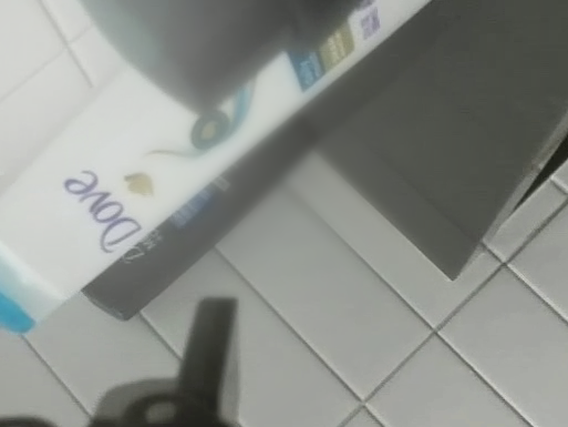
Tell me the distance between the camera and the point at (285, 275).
The point at (285, 275) lies at roughly 63.7 cm from the camera.
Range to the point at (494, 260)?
The photo places the point at (494, 260) at a depth of 62.5 cm.
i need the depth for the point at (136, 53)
The point at (136, 53) has a depth from the camera of 14.2 cm.
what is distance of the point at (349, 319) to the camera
Looking through the camera, the point at (349, 319) is about 62.3 cm away.
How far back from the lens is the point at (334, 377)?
Seen from the camera, the point at (334, 377) lies at a depth of 60.7 cm.
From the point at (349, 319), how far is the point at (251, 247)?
The point at (349, 319) and the point at (251, 247) sit about 9.6 cm from each other.
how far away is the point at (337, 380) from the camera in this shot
The point at (337, 380) appears at a camera distance of 60.5 cm.
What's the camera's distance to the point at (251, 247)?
The distance from the camera to the point at (251, 247) is 64.6 cm.
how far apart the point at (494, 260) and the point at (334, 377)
The distance of the point at (494, 260) from the point at (334, 377) is about 15.4 cm.
